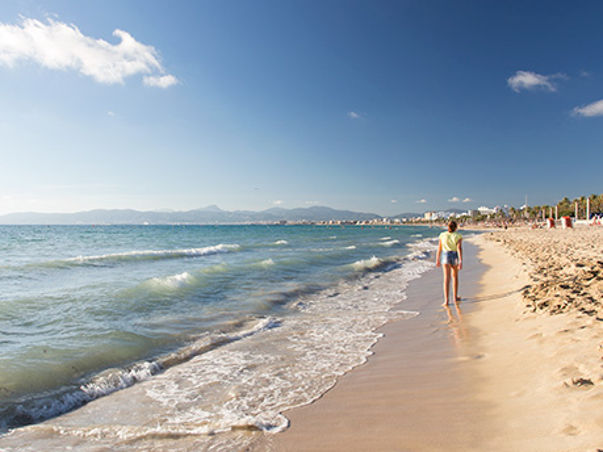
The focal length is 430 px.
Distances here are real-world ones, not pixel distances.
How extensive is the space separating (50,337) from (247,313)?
441 cm

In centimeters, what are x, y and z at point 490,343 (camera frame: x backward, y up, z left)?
(-691, -188, -292)

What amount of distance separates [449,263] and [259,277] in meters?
8.32

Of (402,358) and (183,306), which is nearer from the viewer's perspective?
(402,358)

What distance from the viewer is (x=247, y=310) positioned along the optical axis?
422 inches

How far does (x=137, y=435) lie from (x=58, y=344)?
391 cm

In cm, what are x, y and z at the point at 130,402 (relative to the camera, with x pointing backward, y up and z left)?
(-504, -221, 213)

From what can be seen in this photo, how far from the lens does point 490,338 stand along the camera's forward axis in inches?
285

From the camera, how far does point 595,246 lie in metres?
19.9

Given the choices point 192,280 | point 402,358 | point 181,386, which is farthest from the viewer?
point 192,280

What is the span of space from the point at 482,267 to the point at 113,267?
17777 mm

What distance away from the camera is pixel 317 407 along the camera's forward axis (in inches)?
188

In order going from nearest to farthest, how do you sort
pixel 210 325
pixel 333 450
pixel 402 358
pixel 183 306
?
pixel 333 450
pixel 402 358
pixel 210 325
pixel 183 306

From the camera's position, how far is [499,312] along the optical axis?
30.2 ft

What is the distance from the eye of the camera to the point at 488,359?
6.10 metres

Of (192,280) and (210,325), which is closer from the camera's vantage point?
(210,325)

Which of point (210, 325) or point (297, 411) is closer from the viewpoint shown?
point (297, 411)

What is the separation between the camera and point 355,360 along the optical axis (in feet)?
21.7

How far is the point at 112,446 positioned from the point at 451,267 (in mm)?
8763

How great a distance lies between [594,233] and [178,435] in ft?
129

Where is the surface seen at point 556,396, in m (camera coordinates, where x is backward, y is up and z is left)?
(-4.30, -1.67, -2.44)

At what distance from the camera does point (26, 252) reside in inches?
1135

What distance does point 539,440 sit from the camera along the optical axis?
3.53m
